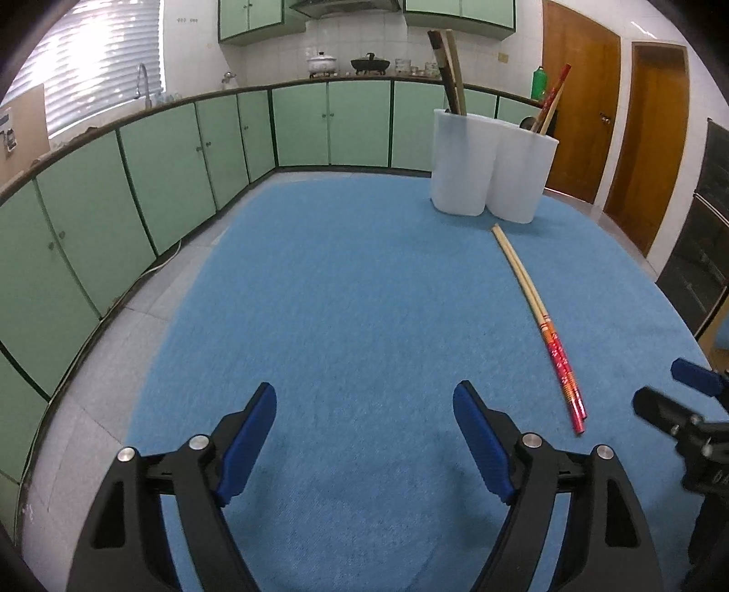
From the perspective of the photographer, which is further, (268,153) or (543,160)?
(268,153)

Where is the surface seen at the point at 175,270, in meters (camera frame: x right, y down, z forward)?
(-0.901, -0.188, 1.096)

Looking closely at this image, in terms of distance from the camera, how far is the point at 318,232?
10.79 inches

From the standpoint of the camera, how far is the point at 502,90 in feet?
5.205

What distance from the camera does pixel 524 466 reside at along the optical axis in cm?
6.4

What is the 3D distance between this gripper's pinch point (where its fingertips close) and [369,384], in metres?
0.025

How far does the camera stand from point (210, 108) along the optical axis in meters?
1.066

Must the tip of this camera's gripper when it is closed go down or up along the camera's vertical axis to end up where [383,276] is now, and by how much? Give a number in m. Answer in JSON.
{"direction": "up", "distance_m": 0.062}

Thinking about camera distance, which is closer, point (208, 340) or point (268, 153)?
point (208, 340)

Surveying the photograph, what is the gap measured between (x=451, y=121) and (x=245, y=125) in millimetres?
1832

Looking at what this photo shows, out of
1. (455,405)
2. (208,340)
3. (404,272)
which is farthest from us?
(404,272)

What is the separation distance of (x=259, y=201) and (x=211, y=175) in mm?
1322

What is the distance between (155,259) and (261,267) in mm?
1272

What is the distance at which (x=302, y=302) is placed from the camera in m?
0.201

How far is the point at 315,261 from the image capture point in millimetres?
237

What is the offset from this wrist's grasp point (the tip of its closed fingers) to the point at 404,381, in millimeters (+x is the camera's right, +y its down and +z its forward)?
(23, 6, 24)

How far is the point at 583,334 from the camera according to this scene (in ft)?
0.579

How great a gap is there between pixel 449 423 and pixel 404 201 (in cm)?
27.8

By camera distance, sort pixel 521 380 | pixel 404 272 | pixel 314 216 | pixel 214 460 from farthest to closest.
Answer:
pixel 314 216 → pixel 404 272 → pixel 521 380 → pixel 214 460

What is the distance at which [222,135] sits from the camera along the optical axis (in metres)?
1.256

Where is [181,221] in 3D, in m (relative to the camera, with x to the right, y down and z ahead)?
(-0.947, -0.458, 1.164)

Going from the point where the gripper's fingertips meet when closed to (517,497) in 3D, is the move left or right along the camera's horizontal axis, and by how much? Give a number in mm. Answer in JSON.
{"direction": "right", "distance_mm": 40}

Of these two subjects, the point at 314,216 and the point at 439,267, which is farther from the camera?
the point at 314,216

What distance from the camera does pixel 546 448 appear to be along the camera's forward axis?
0.064 meters

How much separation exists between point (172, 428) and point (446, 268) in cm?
23.7

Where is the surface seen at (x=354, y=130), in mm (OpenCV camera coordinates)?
(-74, -1306, 1727)

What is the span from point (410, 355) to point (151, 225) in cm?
138.0
